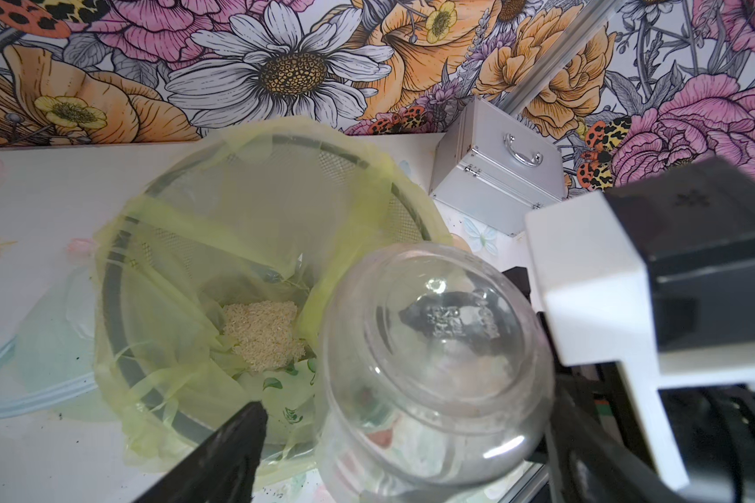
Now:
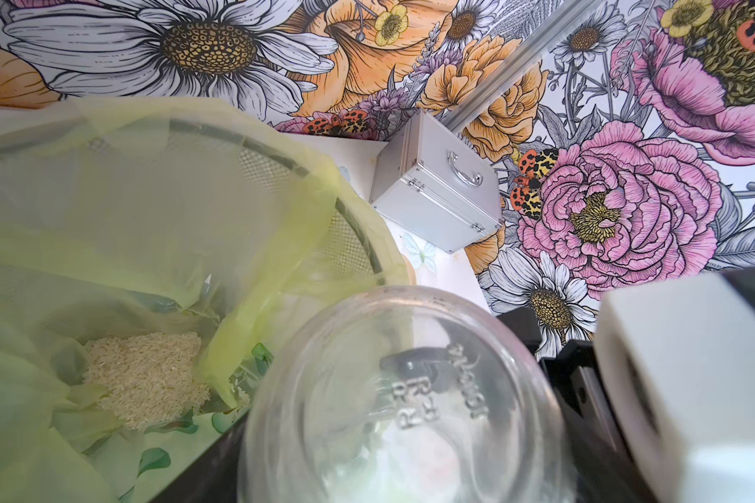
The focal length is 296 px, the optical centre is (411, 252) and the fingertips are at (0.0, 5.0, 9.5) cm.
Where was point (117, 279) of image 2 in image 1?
[247, 252]
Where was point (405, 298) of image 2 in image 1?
[440, 253]
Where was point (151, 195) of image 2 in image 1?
[263, 191]
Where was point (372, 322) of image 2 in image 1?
[415, 266]
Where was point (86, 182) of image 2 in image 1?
[227, 184]
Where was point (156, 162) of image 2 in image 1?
[265, 167]
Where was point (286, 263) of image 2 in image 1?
[356, 239]
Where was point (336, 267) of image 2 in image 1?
[395, 242]
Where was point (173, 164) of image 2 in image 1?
[275, 168]
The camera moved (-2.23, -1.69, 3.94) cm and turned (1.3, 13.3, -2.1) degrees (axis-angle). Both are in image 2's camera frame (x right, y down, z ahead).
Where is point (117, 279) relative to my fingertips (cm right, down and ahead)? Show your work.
Match in image 1: (247, 252)
Lens distortion: small
Corrected for the turn = (247, 252) rotated by (-1.3, -13.3, 2.1) degrees = (142, 251)
Parallax in y = 251 - 279 = -28 px
Pixels from centre = 251 - 252 = -1 px
Depth = (focal length * move down - pixels from centre * move ahead) / parallax = (296 * (-1.69) - (-1) * 3.94) / (-28) = (-500.24 - (-3.94)) / (-28) = -496.3 / (-28) = 17.7 cm
Right of the camera = (x - centre x) * depth / focal length = (117 - 411) * 17.7 / 296 = -17.6 cm
Down from the camera = (y - centre y) * depth / focal length = (279 - 252) * 17.7 / 296 = 1.6 cm
From the fingertips = (right, down, depth) - fingertips = (-17.6, 1.6, 17.7) - (0.0, 5.0, 9.5) = (-17.6, -3.4, 8.2) cm
Between the fingers? no
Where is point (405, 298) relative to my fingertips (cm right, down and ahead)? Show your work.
Match in image 1: (440, 253)
Lens distortion: small, but non-square pixels can throw off triangulation
Depth ≈ 9.2 cm
Right of the camera = (x - centre x) * depth / focal length = (405 - 411) * 9.2 / 296 = -0.2 cm
Down from the camera = (y - centre y) * depth / focal length = (298 - 252) * 9.2 / 296 = 1.4 cm
From the fingertips = (right, down, depth) - fingertips = (-0.2, 1.4, 9.2) - (0.0, 5.0, 9.5) = (-0.2, -3.6, -0.3) cm
Between the fingers? no
